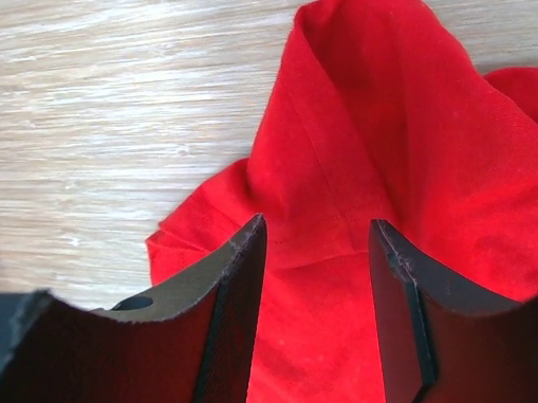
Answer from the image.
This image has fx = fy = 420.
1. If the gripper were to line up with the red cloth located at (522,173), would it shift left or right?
right
